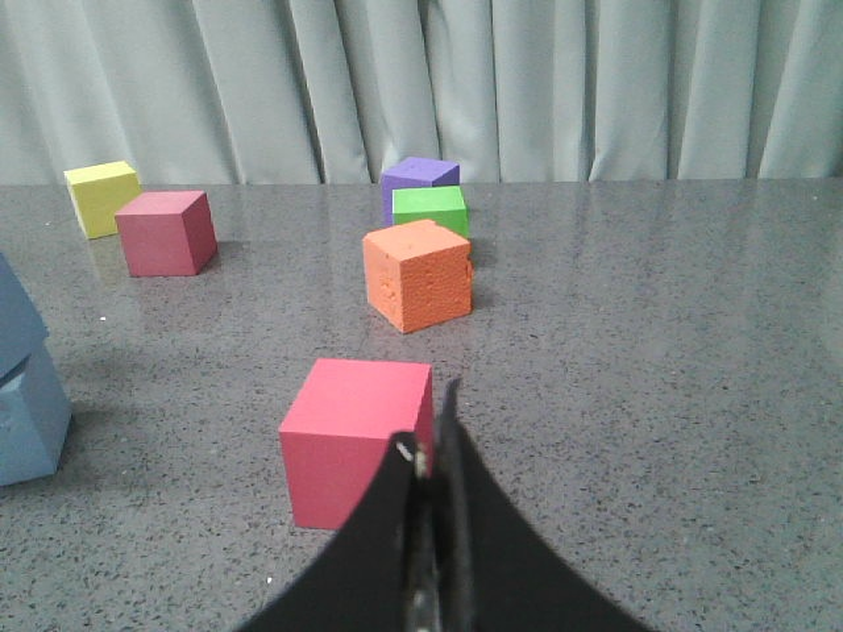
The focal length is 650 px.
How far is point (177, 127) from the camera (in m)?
0.807
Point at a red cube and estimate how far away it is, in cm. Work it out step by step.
Pixel: (165, 227)
Endpoints: (121, 236), (213, 230)
Apparent size = sqrt((213 - 121)^2 + (236 - 230)^2) = 92 px
Actual size ≈ 8.0 cm
Depth = focal length * actual size / apparent size = 650 * 8.0 / 92 = 56.5 cm
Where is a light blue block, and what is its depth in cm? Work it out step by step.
Pixel: (33, 400)
Endpoints: (35, 350), (35, 477)
Apparent size = 477 - 350 = 127 px
Actual size ≈ 7.0 cm
Depth = focal length * actual size / apparent size = 650 * 7.0 / 127 = 35.8 cm
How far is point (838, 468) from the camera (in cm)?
33.8
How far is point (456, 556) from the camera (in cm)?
7.7
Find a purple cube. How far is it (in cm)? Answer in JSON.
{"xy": [414, 171], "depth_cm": 63.7}
